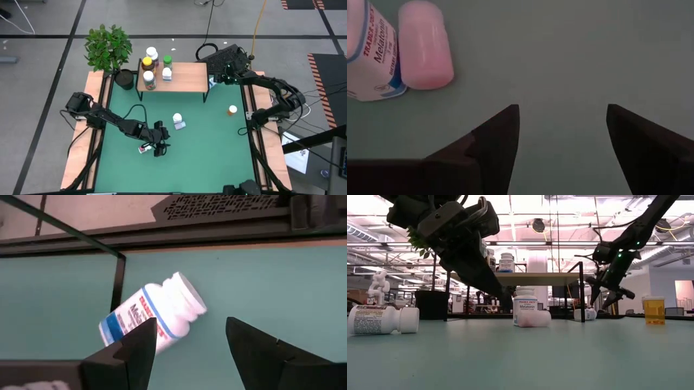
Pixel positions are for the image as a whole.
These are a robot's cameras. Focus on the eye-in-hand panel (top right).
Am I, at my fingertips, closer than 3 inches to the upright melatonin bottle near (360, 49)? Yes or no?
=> no
